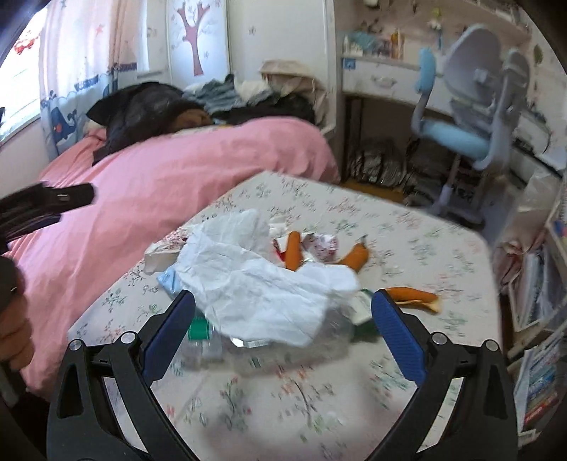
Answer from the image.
Q: What's the distance from my viewpoint to pixel (x=347, y=185)?
1: 0.32 m 2: 1.28 m 3: 0.64 m 4: 2.56 m
A: 2
Q: What's the distance from my viewpoint to pixel (x=269, y=98)?
1: 0.80 m 2: 0.31 m 3: 0.20 m 4: 0.50 m
A: 1
Q: What's the distance from my viewpoint to pixel (x=181, y=145)?
1: 0.28 m 2: 0.51 m
A: 2
Q: What's the distance from my viewpoint to pixel (x=284, y=244)?
1: 0.15 m 2: 0.26 m
A: 2
Q: What's the distance from my viewpoint to pixel (x=190, y=97)?
1: 0.91 m 2: 0.45 m
A: 1
Q: What's the distance from my viewpoint to pixel (x=136, y=105)?
1: 1.14 m 2: 0.70 m 3: 0.42 m 4: 1.87 m
A: 2
